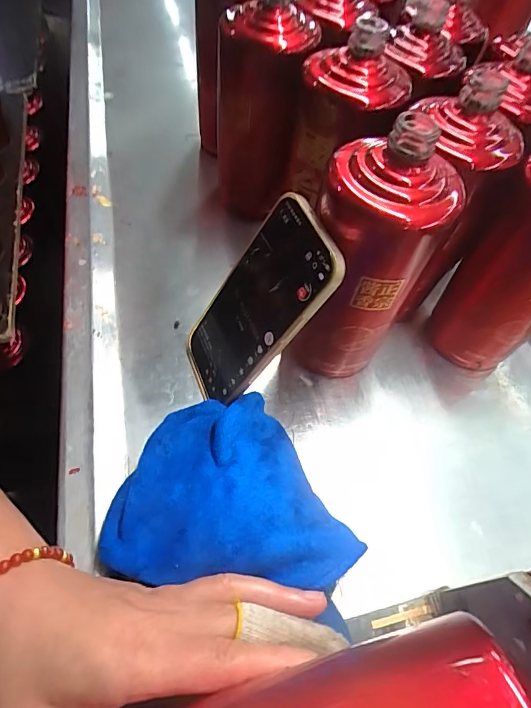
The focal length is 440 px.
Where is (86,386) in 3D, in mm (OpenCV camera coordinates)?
(-141, 25, 344)

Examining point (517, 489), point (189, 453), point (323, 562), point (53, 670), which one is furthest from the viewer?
point (517, 489)

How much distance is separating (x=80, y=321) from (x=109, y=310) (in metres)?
0.028

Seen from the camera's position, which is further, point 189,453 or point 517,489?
point 517,489

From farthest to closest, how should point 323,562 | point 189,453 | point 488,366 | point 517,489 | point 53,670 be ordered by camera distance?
point 488,366, point 517,489, point 189,453, point 323,562, point 53,670

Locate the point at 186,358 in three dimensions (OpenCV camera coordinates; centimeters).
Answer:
(-6.8, 0.3, 37.6)

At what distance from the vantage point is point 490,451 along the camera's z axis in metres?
0.352

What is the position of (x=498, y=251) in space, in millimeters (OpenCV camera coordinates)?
(172, -75, 322)

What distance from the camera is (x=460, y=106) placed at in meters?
0.287

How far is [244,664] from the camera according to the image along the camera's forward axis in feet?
0.658

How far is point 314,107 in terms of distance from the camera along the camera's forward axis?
0.329 meters

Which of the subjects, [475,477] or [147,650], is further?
[475,477]

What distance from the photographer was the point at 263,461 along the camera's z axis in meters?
0.299

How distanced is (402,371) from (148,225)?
0.300m

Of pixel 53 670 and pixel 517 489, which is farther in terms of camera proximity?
pixel 517 489

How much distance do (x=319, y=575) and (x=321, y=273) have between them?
0.176 meters

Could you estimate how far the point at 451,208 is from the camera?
0.812ft

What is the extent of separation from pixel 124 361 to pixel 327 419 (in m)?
0.176

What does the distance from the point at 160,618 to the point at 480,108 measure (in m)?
0.345

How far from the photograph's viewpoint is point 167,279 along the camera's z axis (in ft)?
1.402

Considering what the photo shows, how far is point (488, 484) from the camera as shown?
0.337 metres

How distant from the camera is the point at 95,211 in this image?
17.70 inches

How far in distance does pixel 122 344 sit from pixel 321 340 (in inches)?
6.72
